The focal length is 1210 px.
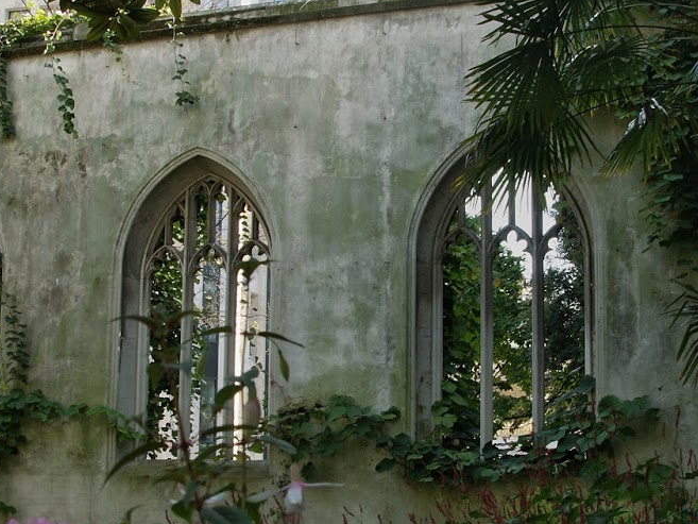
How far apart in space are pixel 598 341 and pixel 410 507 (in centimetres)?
218

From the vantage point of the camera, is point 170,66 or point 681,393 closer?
point 681,393

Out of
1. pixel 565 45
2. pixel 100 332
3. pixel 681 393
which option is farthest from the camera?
pixel 100 332

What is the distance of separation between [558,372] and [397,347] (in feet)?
4.76

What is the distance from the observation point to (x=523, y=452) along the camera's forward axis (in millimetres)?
10152

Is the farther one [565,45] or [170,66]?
[170,66]

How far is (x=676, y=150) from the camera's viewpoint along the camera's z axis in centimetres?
897

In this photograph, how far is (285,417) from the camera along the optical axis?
10833 millimetres

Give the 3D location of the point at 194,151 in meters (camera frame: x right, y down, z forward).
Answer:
(-1.50, -1.08, 11.87)

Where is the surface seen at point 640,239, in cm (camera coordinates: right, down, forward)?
(249, -19, 1022)

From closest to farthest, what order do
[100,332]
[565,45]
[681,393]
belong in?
[565,45], [681,393], [100,332]

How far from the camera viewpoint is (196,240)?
11991mm

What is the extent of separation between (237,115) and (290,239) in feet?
4.54

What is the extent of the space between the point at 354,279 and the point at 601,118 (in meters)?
2.63

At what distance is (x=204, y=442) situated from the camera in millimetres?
2195

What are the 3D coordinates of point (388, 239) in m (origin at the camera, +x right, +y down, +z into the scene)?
(0.36, -0.20, 11.00)

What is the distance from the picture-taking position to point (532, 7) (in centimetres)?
638

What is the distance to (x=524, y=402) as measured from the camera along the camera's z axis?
10.8m

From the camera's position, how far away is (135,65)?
12.2 meters

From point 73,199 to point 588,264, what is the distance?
5194mm

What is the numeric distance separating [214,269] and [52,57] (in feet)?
8.99

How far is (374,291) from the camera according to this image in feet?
35.9

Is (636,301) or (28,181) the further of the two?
(28,181)
